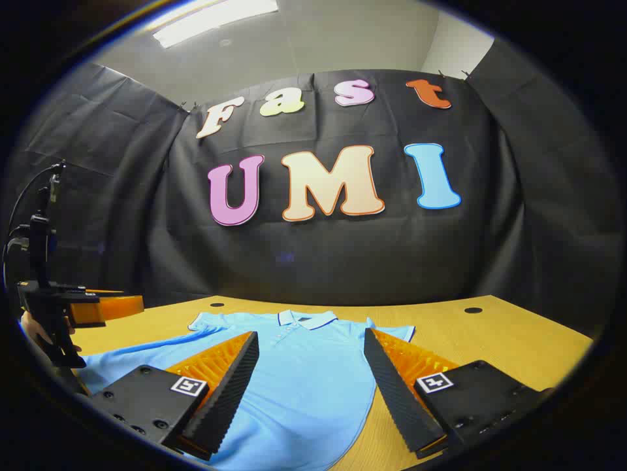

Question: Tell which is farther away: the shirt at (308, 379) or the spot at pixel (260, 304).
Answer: The spot at pixel (260, 304)

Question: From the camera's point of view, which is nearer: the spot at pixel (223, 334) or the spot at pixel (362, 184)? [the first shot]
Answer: The spot at pixel (223, 334)

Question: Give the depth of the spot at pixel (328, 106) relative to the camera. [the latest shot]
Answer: 79.0cm

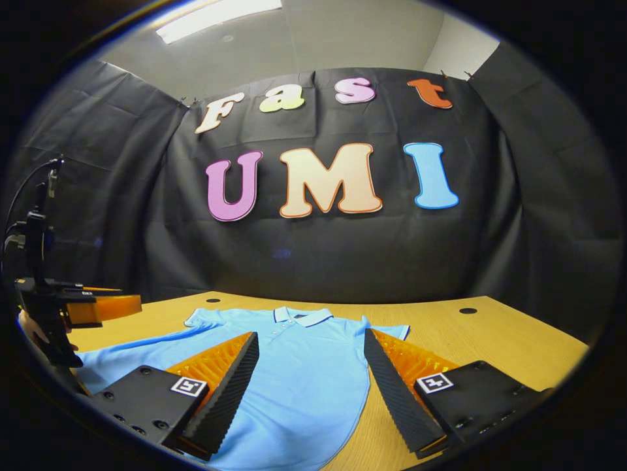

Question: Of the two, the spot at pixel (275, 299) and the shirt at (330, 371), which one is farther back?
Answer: The spot at pixel (275, 299)

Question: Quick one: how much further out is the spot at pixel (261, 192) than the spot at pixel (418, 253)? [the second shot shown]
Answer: 14.8cm

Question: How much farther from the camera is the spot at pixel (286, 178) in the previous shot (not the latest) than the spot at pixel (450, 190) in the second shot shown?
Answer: 16.5cm

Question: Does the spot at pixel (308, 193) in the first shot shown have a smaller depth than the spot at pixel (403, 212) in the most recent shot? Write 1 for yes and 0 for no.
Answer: 0

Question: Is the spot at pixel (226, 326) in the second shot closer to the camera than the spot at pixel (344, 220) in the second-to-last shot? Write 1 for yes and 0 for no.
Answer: 1

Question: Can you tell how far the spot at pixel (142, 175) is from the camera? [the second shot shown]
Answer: 73.0cm

